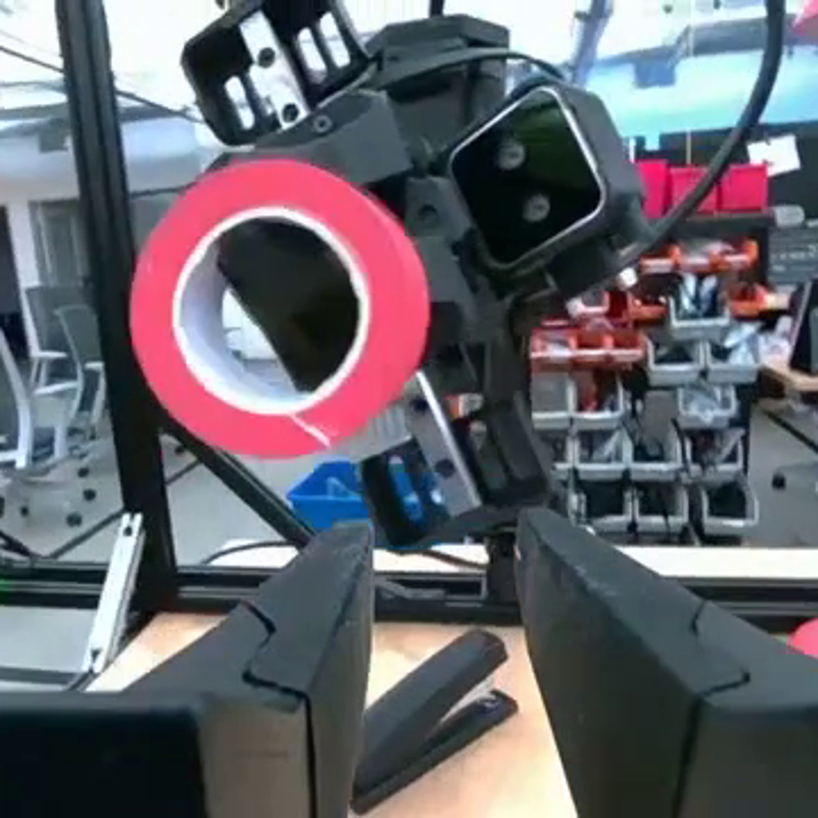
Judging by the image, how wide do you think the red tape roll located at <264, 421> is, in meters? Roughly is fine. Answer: approx. 0.06 meters
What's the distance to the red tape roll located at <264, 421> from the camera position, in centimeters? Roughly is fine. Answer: approx. 16 centimeters
